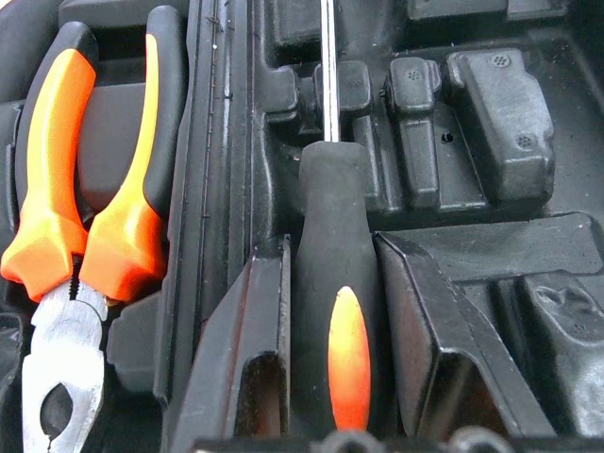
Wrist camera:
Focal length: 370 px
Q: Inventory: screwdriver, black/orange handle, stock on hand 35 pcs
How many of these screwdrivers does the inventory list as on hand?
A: The inventory lists 35 pcs on hand.
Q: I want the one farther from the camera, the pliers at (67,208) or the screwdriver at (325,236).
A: The pliers.
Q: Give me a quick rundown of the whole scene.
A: A pair of pliers with orange and black grips sits on the left in a black molded tool case. A screwdriver with a black and orange handle lies in the middle, between two dark jaws. The recesses on the right side of the case look empty.
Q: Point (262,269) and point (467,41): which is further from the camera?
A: Point (467,41).
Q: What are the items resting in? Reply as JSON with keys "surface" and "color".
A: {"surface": "molded plastic tool case", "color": "black"}
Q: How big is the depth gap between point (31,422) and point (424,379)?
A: 0.9 inches.
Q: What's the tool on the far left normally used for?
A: Pliers are normally used for gripping, bending or cutting things such as wire.
